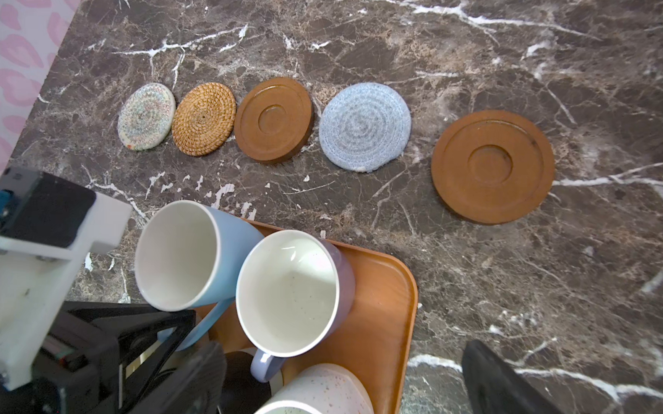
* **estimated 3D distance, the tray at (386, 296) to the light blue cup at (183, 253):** 19.8 centimetres
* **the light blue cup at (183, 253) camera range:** 24.7 centimetres
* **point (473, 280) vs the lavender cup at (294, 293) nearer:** Point (473, 280)
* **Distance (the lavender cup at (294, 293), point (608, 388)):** 27.9 centimetres
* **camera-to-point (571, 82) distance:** 25.0 centimetres
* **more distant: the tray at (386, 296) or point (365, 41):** Point (365, 41)
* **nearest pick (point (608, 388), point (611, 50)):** Point (608, 388)
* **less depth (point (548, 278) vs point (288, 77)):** Point (548, 278)
